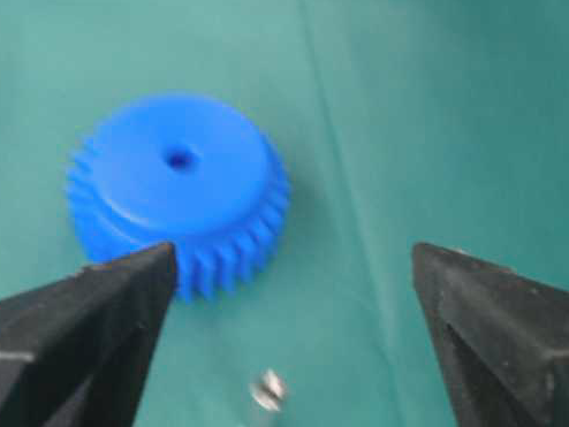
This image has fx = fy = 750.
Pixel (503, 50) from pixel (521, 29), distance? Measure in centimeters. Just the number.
2.4

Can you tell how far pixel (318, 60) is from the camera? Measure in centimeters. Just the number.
42.3

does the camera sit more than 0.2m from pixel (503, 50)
yes

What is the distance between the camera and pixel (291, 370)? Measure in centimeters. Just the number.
31.6

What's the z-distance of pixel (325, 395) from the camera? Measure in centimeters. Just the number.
31.0

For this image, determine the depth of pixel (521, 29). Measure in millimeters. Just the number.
451

